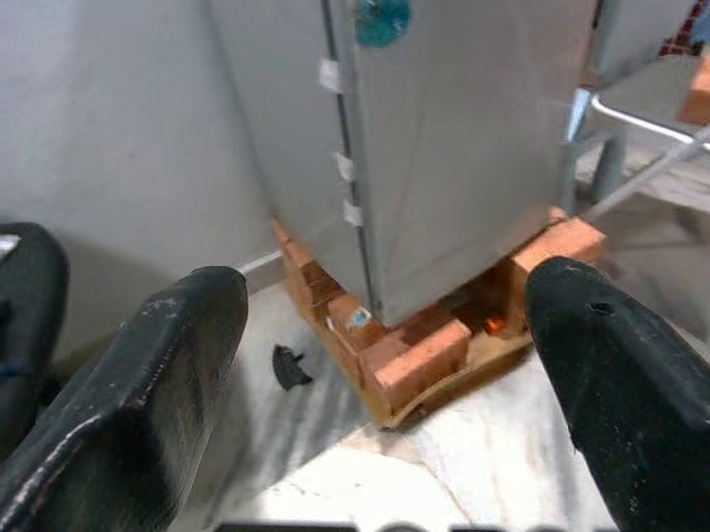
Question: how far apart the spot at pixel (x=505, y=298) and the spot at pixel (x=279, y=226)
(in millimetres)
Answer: approx. 515mm

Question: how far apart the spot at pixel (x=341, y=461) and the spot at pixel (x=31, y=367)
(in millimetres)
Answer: approx. 514mm

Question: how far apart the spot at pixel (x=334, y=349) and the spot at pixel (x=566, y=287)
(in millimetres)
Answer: approx. 895mm

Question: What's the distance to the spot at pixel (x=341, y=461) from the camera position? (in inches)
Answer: approx. 32.3in

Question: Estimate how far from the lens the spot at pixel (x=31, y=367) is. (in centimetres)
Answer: approx. 54.0cm

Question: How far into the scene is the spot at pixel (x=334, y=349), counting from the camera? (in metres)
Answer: approx. 0.961m

